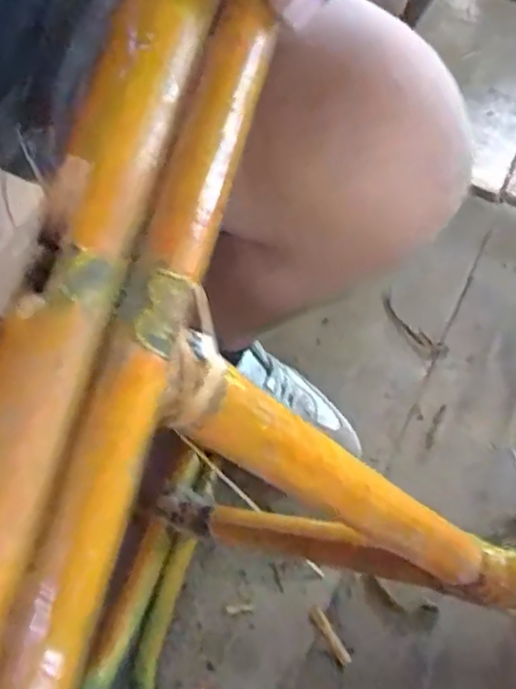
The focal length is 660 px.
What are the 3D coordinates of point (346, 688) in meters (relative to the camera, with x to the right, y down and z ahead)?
(0.078, 0.305, 0.602)

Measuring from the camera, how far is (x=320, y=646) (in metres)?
0.622

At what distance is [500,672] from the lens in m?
0.617

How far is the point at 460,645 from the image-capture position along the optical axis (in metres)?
0.624

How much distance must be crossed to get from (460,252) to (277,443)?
0.663m

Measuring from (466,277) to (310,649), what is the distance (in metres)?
0.463

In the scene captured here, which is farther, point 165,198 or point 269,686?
point 269,686

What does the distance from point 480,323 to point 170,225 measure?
2.197 feet

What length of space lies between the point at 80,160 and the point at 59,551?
0.103 m

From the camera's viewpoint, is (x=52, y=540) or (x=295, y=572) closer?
(x=52, y=540)

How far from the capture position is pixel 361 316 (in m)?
0.783

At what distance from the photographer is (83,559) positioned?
0.553 ft

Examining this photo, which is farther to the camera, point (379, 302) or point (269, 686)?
point (379, 302)

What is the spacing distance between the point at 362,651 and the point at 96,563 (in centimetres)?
51.8

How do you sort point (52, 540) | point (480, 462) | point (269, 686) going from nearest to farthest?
1. point (52, 540)
2. point (269, 686)
3. point (480, 462)

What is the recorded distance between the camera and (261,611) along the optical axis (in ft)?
2.087

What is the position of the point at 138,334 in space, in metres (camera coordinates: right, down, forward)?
(-0.032, -0.003, 0.173)

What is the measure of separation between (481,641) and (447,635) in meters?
0.032

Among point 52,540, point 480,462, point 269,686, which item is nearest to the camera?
point 52,540

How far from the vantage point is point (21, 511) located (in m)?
0.165

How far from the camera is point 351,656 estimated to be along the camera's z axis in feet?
2.020

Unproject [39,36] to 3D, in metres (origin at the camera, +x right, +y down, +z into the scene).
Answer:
(-0.112, -0.157, 0.328)

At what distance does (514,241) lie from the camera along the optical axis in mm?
841
